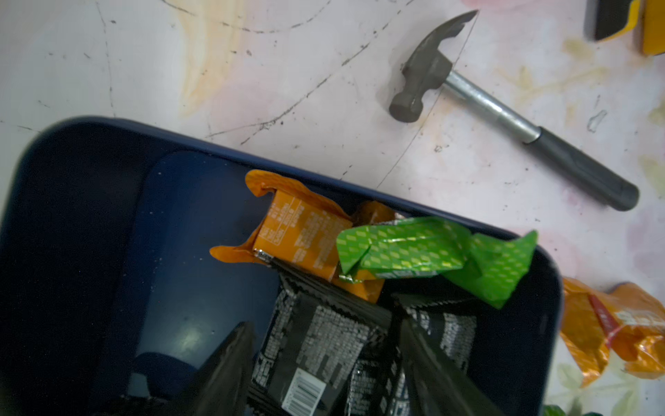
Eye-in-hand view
Query: If a cursor that belongs on the orange wrapper @ column 603, row 331 sat on the green wrapper @ column 428, row 246 instead, which way would it be off, left or right?
Result: left
Query: Suppose the orange wrapper @ column 603, row 331 slid a tiny bit left within the picture. Would its on-screen distance from the green wrapper @ column 428, row 246 grow?
Result: no
